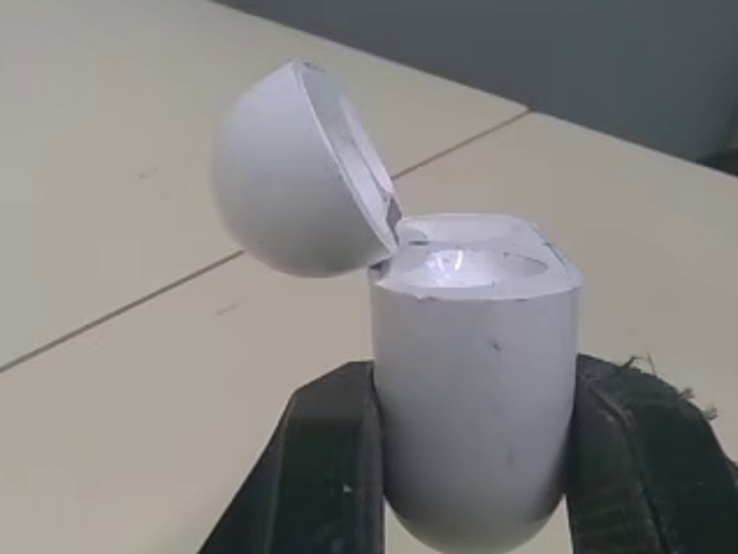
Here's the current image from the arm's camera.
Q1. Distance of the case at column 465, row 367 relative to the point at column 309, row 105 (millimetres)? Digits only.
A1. 29

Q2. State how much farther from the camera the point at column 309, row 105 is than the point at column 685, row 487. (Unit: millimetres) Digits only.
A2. 21

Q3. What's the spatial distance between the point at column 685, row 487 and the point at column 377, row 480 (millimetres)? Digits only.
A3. 24

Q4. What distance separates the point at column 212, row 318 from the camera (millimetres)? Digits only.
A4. 319

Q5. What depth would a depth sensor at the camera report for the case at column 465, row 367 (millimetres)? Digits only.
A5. 80

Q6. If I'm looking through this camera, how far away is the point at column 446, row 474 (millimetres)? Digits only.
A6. 83

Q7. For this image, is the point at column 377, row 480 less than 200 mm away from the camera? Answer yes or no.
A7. Yes

